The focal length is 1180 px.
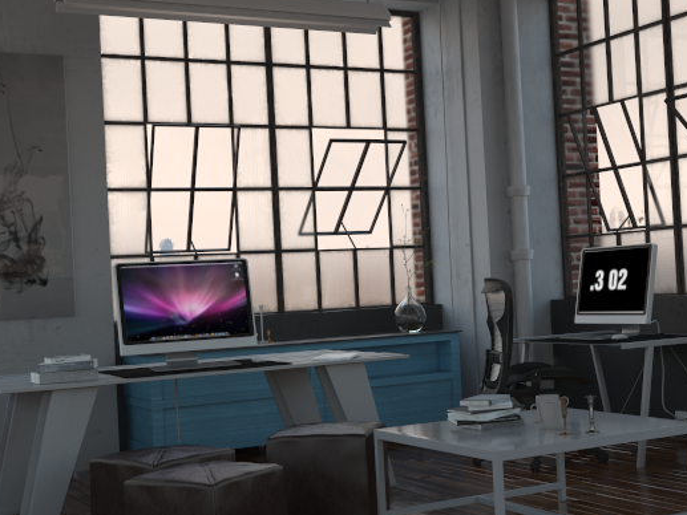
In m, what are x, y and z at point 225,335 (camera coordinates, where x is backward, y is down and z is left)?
(-6.27, 0.41, 0.62)

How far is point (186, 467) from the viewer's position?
4.62m

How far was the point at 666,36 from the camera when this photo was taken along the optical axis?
7.51 m

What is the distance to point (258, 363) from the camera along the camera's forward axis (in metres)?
6.19

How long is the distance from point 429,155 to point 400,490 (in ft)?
11.7

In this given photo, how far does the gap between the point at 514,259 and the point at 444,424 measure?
3.32m

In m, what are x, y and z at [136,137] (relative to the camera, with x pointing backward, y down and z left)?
(-8.14, -0.81, 1.39)

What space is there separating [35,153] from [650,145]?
395 centimetres

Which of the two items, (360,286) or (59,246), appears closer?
(59,246)

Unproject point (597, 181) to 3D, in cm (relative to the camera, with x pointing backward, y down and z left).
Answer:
(-829, -55, -181)

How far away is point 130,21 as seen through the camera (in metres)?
8.16

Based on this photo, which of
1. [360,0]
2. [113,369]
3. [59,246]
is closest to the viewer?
[113,369]

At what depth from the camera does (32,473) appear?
5.65 metres

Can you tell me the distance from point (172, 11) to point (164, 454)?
8.07ft

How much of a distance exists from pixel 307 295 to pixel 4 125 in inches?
95.4

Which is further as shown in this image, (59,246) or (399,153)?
(399,153)

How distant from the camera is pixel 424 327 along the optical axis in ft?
29.1

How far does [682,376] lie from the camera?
728 cm

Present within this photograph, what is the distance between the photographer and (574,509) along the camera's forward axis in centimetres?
531

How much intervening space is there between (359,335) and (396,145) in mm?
1430

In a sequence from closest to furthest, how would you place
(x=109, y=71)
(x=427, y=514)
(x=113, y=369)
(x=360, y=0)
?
(x=427, y=514) < (x=113, y=369) < (x=109, y=71) < (x=360, y=0)

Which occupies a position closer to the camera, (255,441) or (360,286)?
(255,441)

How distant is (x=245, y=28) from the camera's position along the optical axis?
8519 millimetres
